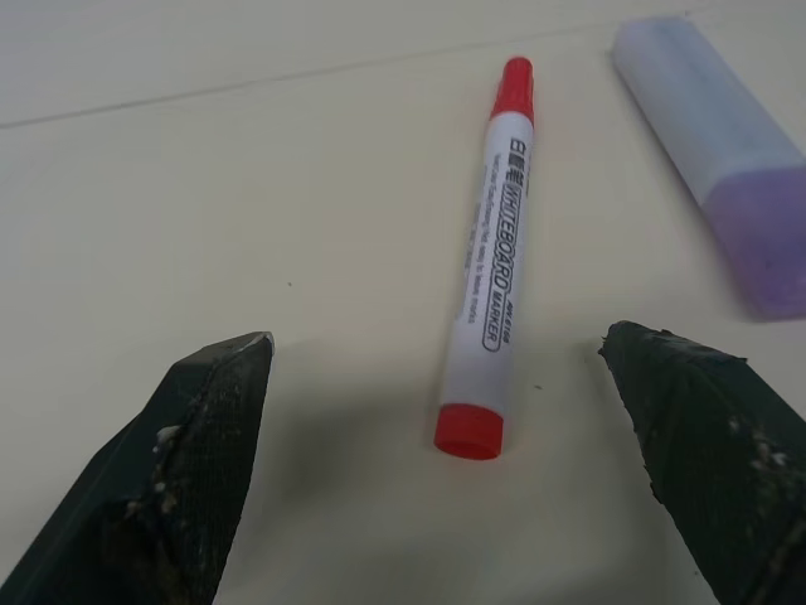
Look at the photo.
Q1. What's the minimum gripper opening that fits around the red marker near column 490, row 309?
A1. around 0.014 meters

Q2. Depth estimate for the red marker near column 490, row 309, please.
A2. around 0.112 meters

